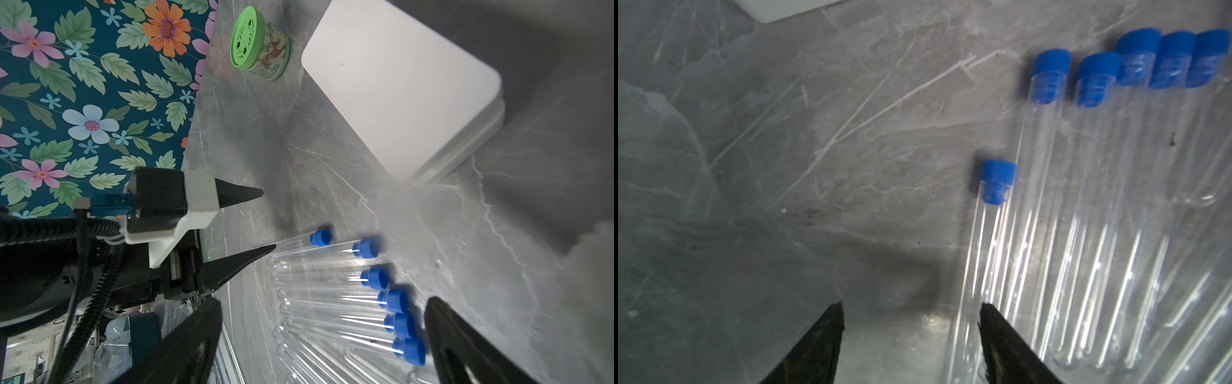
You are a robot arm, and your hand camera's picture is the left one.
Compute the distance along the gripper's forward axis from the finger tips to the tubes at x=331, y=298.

85mm

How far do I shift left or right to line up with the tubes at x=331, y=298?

14mm to the right

